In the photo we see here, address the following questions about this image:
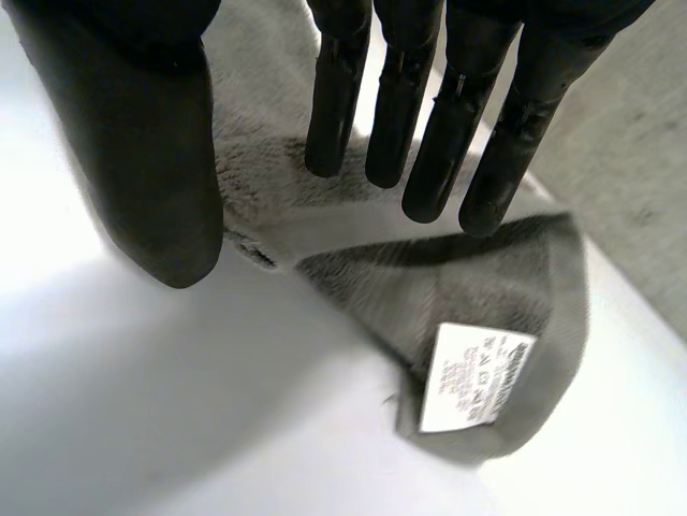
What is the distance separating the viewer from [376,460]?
16.2cm

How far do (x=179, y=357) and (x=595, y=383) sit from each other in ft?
1.031

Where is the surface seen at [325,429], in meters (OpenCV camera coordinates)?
(-0.005, 0.065, 0.157)

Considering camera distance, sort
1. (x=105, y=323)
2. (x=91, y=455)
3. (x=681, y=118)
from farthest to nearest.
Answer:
1. (x=681, y=118)
2. (x=105, y=323)
3. (x=91, y=455)

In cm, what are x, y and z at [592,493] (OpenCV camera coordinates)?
(14.0, 13.3, 23.3)

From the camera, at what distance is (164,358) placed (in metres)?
0.138

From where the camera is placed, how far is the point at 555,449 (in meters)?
0.239

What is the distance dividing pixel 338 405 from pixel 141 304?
8.3 centimetres

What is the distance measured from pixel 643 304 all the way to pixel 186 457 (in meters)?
0.640

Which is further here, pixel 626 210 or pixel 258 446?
pixel 626 210

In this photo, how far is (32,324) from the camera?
0.405 feet

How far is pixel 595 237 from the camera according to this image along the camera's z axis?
621mm

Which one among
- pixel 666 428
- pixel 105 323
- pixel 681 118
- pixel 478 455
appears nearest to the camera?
pixel 105 323

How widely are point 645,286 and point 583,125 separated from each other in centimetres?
24.6

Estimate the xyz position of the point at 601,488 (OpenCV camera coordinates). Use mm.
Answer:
(151, 135, 241)

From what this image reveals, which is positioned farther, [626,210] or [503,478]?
[626,210]

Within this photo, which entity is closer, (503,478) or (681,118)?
(503,478)

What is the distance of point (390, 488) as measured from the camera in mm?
158

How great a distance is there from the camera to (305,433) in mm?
151

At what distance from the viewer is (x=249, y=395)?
14.7 cm

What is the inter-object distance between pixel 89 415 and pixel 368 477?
3.82 inches

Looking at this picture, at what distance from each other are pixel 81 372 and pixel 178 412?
0.031 m

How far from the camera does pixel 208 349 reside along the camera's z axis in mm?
149
